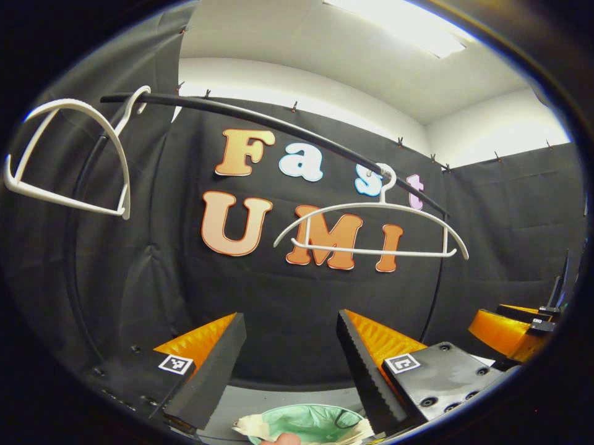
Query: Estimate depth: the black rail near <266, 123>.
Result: 259mm.
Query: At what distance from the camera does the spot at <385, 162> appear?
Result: 1095mm.
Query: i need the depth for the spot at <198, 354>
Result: 82mm.
